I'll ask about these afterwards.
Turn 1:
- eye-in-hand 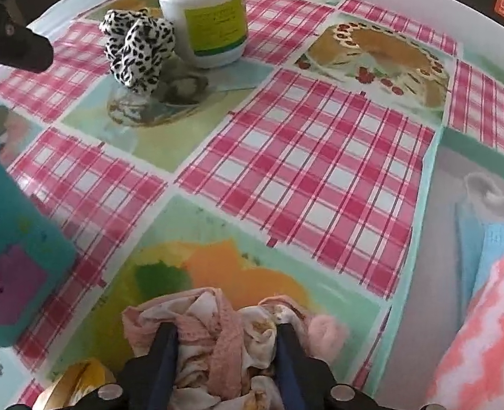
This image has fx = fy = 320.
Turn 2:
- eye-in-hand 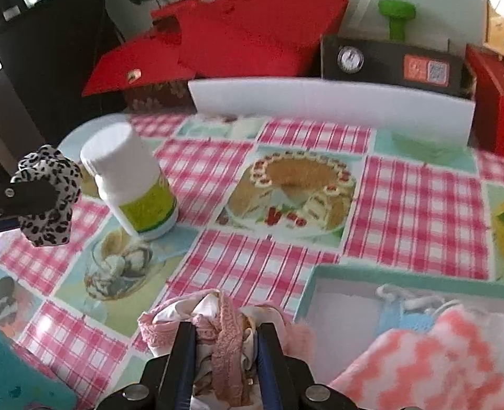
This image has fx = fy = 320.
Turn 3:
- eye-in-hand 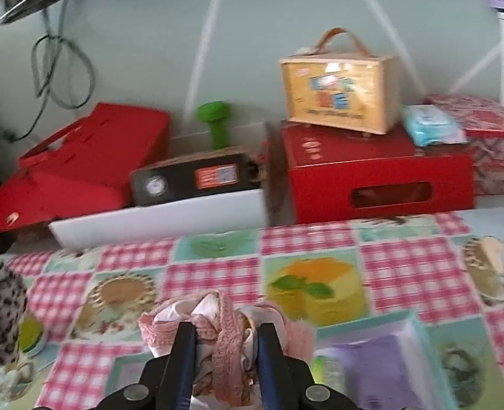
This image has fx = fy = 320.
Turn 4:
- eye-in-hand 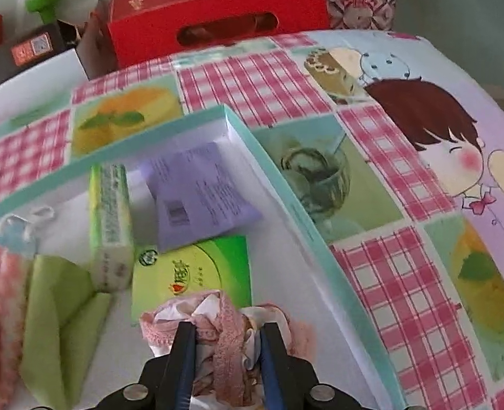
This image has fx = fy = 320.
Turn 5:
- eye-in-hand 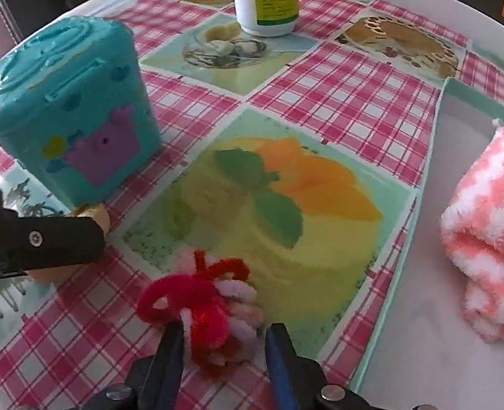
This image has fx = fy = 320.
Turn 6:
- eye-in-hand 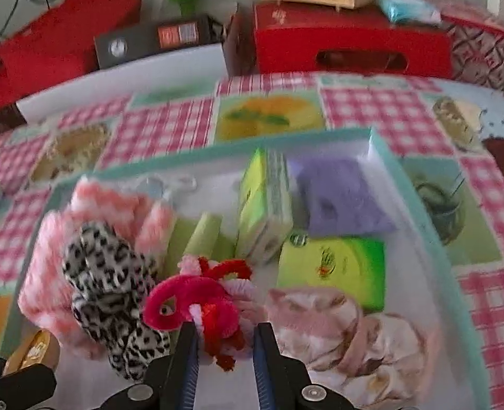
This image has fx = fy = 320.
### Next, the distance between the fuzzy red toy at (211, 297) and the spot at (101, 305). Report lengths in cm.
roughly 8 cm

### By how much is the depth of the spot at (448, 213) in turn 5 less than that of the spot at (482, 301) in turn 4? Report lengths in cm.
4 cm

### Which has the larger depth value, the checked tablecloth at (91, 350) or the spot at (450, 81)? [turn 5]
the spot at (450, 81)

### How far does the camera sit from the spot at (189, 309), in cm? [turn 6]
roughly 11 cm

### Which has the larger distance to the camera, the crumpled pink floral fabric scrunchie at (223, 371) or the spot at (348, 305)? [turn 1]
the spot at (348, 305)

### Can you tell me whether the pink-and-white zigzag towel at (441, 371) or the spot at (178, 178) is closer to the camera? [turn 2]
the pink-and-white zigzag towel at (441, 371)

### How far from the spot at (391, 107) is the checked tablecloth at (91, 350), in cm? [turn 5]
roughly 23 cm

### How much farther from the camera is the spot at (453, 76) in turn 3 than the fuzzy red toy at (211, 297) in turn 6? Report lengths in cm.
49 cm

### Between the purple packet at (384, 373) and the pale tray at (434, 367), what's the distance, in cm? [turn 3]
roughly 4 cm

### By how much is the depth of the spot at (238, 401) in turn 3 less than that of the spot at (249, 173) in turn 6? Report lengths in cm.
12 cm

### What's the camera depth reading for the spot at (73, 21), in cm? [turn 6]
roughly 48 cm

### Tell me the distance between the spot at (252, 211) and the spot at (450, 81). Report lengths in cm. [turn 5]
roughly 17 cm

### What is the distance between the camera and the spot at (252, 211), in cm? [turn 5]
roughly 16 cm

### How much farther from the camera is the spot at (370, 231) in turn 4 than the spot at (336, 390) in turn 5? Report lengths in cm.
12 cm

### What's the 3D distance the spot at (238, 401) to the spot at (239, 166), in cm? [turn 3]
roughly 40 cm

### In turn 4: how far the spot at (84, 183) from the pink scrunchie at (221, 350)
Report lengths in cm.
roughly 18 cm

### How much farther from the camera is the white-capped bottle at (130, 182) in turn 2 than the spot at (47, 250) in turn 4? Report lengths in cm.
4 cm

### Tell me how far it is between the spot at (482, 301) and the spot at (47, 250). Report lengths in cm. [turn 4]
roughly 30 cm

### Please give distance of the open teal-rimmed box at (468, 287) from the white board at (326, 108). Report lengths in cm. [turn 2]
roughly 29 cm

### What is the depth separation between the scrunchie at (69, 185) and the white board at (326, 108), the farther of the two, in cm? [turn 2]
roughly 23 cm

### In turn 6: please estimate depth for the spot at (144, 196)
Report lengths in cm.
roughly 20 cm

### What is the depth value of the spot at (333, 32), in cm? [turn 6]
roughly 43 cm

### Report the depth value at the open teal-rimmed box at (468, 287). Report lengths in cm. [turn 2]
roughly 17 cm

